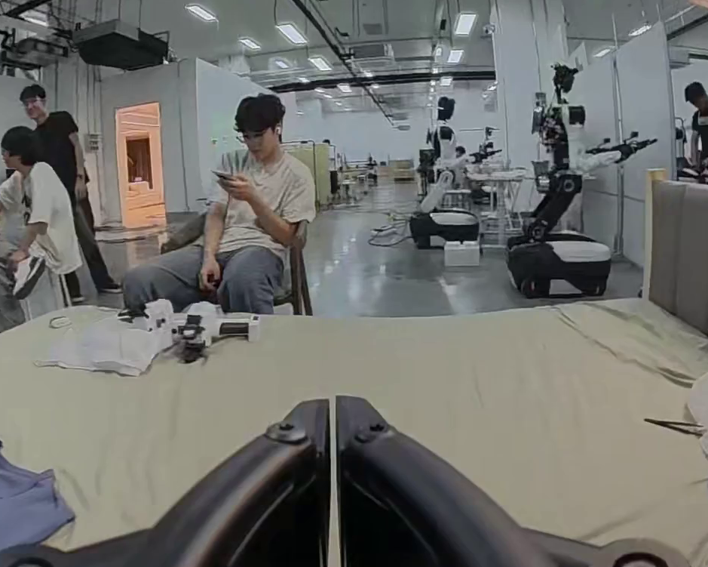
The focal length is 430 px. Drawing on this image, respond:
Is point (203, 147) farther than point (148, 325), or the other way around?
point (203, 147)

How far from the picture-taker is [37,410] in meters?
0.702

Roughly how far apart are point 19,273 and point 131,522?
1933 mm

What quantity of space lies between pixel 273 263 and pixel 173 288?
0.399 meters

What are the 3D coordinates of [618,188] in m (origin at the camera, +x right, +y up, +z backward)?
(2.279, 0.735, -3.171)

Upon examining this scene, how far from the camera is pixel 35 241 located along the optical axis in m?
1.853

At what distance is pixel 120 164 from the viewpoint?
23.082 feet

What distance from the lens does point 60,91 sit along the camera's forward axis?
20.485 feet

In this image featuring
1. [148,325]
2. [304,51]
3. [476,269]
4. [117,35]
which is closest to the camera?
[148,325]

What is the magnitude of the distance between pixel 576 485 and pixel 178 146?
7.818m

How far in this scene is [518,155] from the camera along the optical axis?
5630 millimetres

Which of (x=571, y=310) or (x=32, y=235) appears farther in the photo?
(x=32, y=235)

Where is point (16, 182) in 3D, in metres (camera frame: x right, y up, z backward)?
(-1.829, 0.476, -1.804)

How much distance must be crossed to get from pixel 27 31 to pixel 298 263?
758.7 centimetres

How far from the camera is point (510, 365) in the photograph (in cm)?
88.0

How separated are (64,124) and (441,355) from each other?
314.9 centimetres

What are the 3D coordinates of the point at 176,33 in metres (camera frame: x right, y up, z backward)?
(-3.452, 4.722, -6.824)

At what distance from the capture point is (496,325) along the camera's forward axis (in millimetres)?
1109

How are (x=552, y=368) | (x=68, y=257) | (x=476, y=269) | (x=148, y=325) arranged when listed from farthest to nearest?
1. (x=476, y=269)
2. (x=68, y=257)
3. (x=148, y=325)
4. (x=552, y=368)

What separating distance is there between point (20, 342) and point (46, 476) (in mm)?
718

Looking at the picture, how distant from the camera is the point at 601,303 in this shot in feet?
3.704

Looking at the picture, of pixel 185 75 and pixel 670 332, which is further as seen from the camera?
pixel 185 75

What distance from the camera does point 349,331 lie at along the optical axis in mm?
1143
